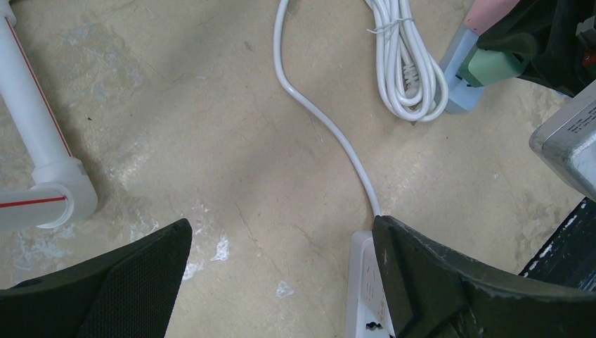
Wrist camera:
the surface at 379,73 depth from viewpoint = 0.277 m
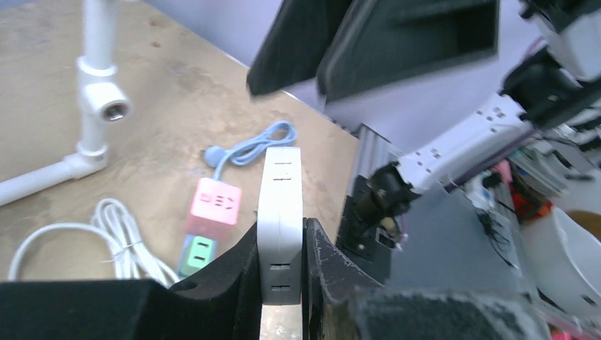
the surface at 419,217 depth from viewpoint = 0.725 m
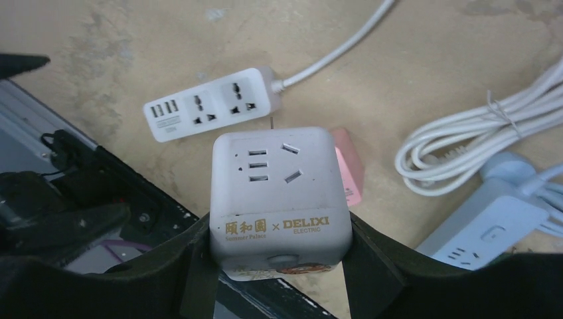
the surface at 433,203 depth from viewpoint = 0.300 m
